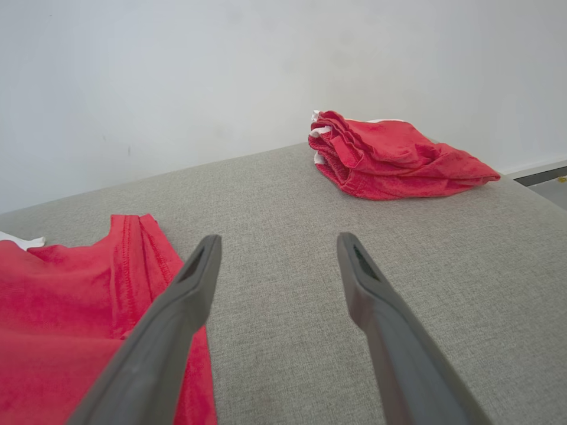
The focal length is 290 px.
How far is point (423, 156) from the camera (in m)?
0.274
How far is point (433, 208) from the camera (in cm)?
26.2
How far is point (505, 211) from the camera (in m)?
0.251
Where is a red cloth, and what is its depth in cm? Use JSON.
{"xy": [387, 164], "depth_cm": 26.1}
